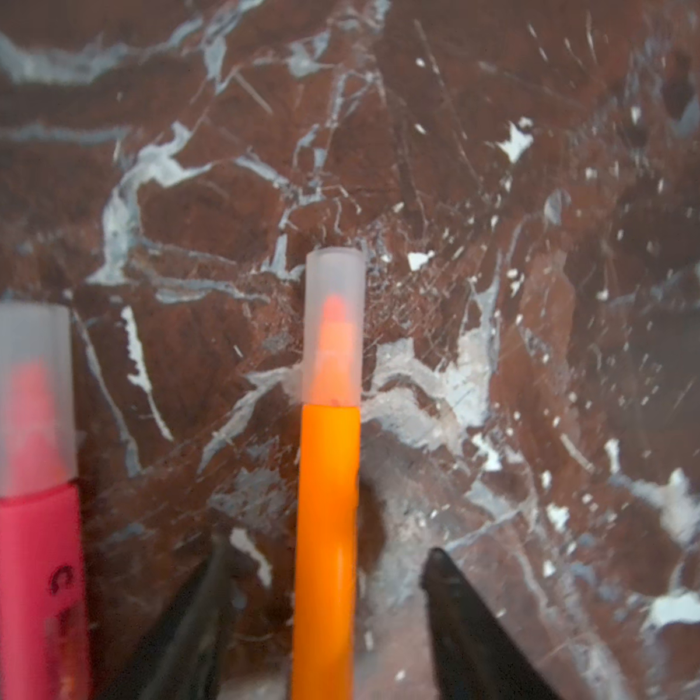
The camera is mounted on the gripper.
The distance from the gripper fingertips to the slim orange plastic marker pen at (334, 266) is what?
around 7.0 centimeters
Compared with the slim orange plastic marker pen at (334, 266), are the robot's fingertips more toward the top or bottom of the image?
bottom
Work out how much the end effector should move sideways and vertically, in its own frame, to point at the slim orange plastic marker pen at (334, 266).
right by 0.2 centimeters, then up by 6.1 centimeters
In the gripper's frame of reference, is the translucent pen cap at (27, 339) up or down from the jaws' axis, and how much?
up by 5.3 centimeters
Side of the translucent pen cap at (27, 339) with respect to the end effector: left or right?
left
